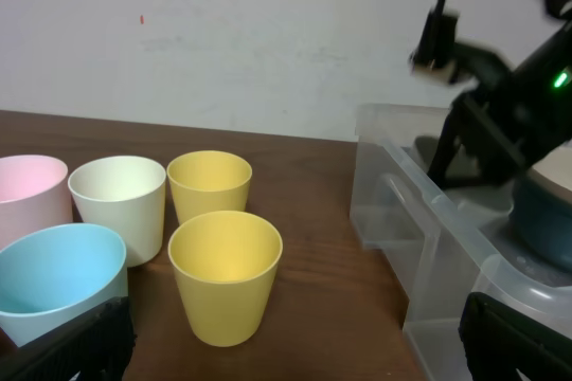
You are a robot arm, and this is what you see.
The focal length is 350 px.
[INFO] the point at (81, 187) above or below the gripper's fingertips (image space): above
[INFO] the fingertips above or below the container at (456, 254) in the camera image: below
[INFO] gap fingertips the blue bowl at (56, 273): 22 centimeters
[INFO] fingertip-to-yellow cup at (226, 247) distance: 19 centimeters
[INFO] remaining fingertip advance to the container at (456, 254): 9 centimeters
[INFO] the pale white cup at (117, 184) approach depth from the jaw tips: 22 centimeters
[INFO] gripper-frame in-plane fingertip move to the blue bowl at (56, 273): 16 centimeters left, 8 centimeters down
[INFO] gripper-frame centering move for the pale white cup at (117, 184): 16 centimeters left, 7 centimeters down
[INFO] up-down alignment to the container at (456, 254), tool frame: 5 centimeters down
